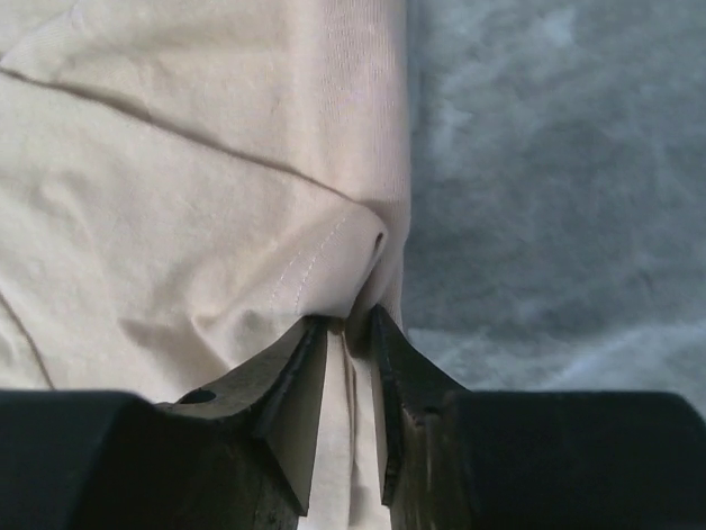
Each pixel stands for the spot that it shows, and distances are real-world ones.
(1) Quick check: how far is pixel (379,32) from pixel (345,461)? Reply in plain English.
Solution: Straight line: 5.8in.
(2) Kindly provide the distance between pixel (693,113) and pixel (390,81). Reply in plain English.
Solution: Close to 2.9in.
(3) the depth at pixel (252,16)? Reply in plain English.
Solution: That's 4.7in.
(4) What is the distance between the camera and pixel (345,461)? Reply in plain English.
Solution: Estimated at 6.7in.
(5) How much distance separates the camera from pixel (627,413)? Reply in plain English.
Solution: Depth: 1.3in.
